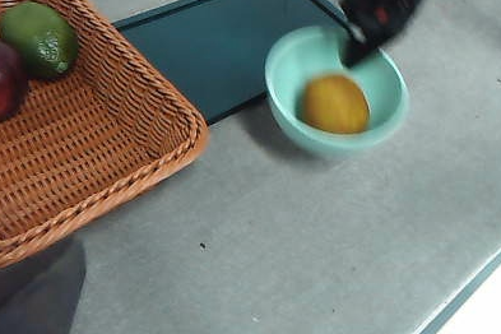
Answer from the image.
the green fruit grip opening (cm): 4.6
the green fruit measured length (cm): 7.2
